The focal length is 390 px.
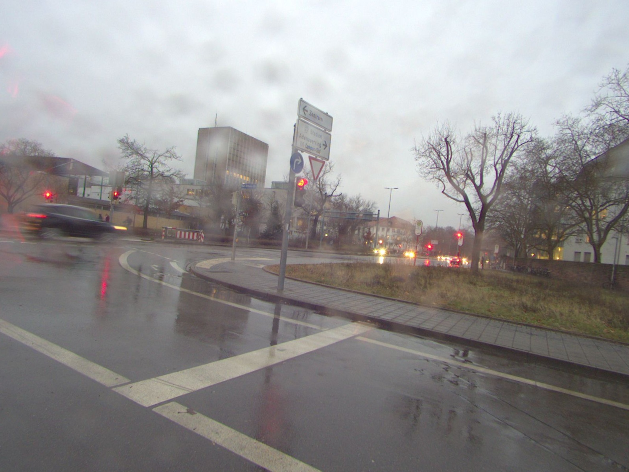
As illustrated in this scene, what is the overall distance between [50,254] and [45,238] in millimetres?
5750

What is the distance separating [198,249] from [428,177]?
18480mm

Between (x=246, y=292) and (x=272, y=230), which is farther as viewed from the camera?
(x=272, y=230)

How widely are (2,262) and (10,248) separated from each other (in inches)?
119

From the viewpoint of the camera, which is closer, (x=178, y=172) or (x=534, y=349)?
(x=534, y=349)

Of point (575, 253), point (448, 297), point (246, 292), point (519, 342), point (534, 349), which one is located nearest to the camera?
point (534, 349)

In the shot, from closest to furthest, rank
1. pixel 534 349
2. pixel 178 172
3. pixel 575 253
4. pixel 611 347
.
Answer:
pixel 534 349, pixel 611 347, pixel 178 172, pixel 575 253

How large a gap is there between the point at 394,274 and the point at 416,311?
6.18m

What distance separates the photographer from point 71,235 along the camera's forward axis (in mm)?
18144

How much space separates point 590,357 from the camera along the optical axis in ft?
24.3

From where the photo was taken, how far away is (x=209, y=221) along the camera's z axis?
7834 centimetres

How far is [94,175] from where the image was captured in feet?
251

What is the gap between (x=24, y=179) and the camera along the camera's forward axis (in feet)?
128

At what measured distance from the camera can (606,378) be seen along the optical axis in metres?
6.63

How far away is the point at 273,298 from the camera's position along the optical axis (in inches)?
402

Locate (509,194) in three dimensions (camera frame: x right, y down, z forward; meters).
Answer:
(26.64, -5.45, 54.63)

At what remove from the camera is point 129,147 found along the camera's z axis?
50.5m

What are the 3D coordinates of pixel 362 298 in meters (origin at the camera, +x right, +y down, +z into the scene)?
(1.36, 1.73, 11.13)

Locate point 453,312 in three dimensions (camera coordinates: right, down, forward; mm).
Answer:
(3721, 1969, 10548)

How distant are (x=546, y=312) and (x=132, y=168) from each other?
51667 millimetres

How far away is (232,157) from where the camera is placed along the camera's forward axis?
11.0m

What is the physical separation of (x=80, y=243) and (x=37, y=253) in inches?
223

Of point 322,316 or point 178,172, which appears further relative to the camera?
point 178,172
